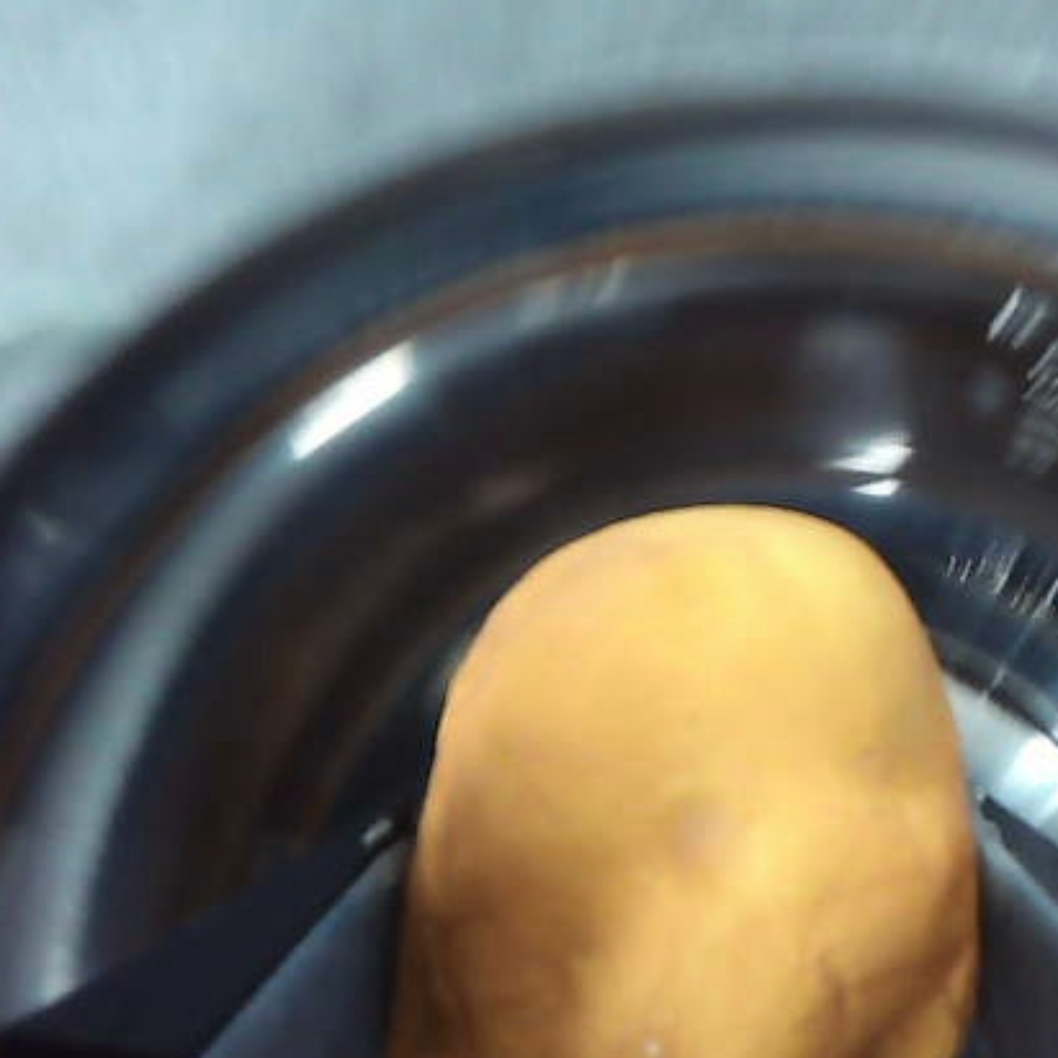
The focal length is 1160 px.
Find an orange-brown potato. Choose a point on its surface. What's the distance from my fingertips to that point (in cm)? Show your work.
Where the fingertips would meet: pixel (683, 817), depth: about 13.4 cm
Orange-brown potato: pixel (696, 881), depth: about 9.1 cm
Forward = object depth - fingertip depth = 9.1 - 13.4 = -4.3 cm
Right of the fingertips: about 0.1 cm
Down from the fingertips: about -0.3 cm
Straight-line distance = sqrt(forward^2 + right^2 + down^2) = sqrt((-4.3)^2 + 0.1^2 + (-0.3)^2) = 4.3 cm
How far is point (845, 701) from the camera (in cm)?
10.2
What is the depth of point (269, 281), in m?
0.176
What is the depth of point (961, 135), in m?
0.160
